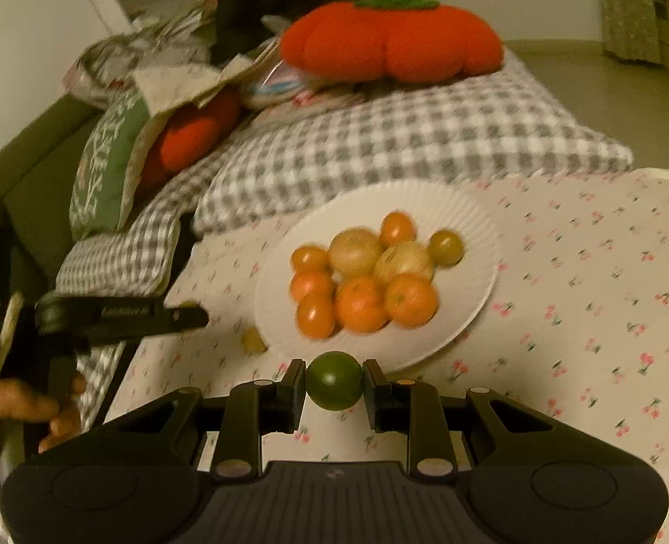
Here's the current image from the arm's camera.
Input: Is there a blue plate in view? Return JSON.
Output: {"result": false}
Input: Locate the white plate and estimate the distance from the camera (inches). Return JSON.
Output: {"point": [482, 235], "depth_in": 9.6}
